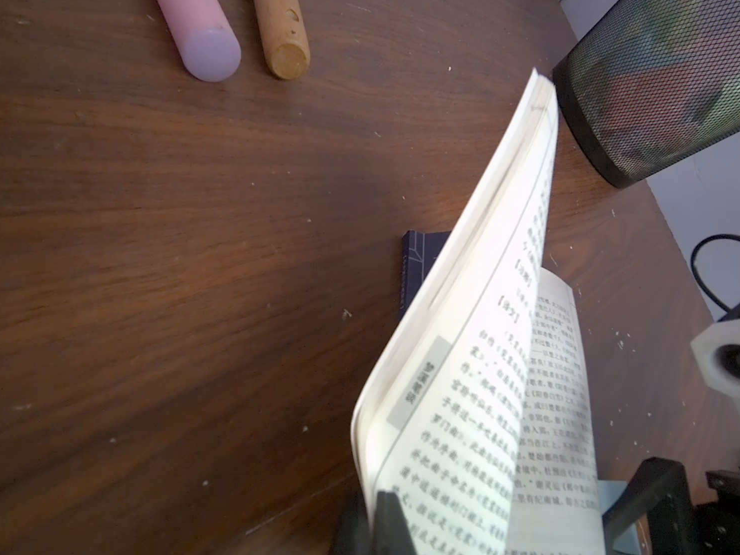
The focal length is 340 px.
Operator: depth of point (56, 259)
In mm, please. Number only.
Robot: 112
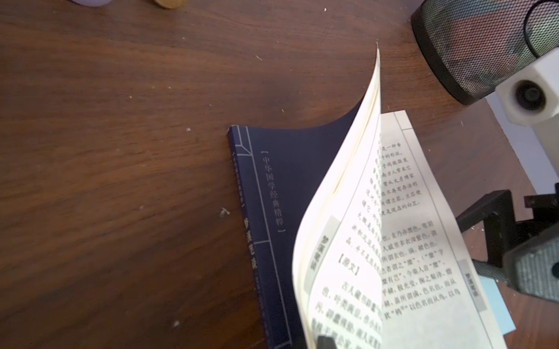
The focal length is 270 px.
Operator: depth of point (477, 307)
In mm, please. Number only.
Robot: 155
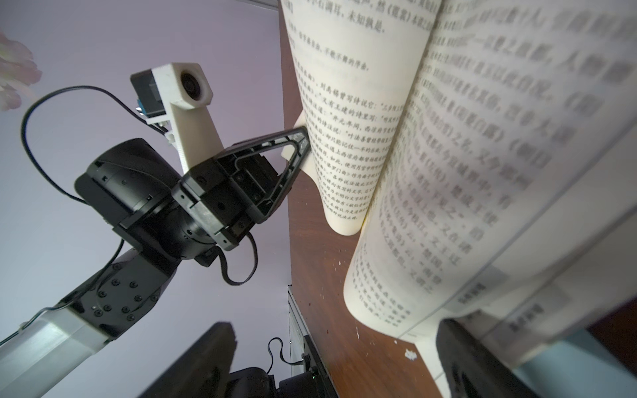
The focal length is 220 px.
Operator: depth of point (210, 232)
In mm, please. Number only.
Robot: 193
